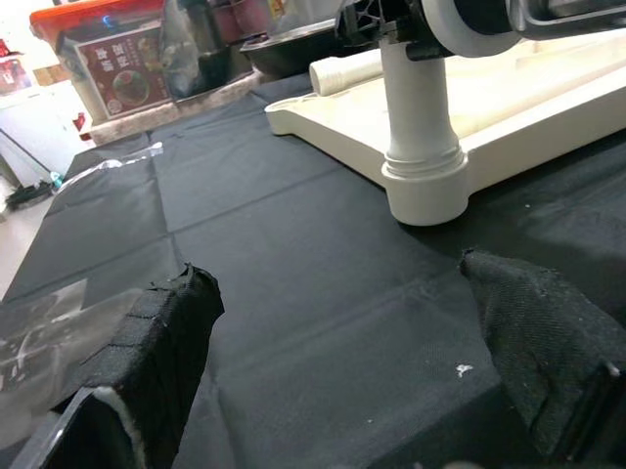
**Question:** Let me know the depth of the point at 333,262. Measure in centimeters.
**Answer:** It's 25.5 cm away.

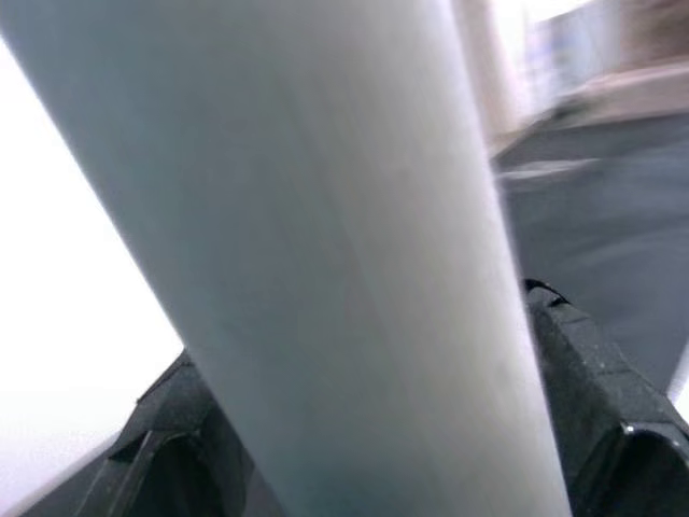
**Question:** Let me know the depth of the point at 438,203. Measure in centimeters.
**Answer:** It's 5.2 cm away.

